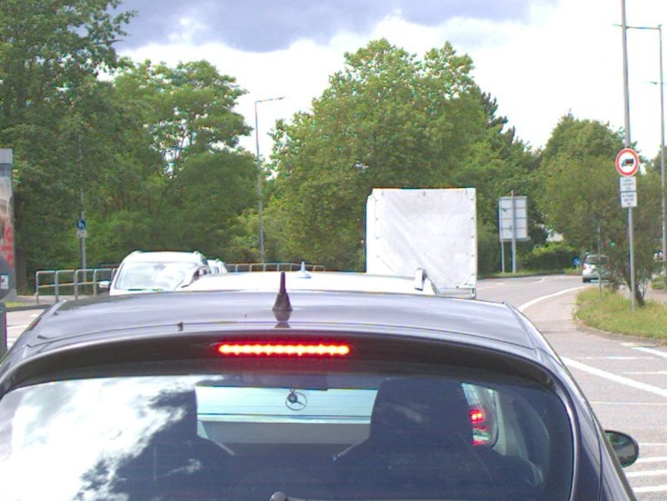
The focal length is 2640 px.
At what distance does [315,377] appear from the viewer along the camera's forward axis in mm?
5230

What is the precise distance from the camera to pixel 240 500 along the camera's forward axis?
5.43m

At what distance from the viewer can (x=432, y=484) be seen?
5.42m

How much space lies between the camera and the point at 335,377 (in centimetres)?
522

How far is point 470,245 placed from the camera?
55415 millimetres

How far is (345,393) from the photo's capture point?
5.24 m

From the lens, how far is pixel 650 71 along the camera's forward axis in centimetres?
6645

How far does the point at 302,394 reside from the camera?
503 centimetres

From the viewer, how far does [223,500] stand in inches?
215
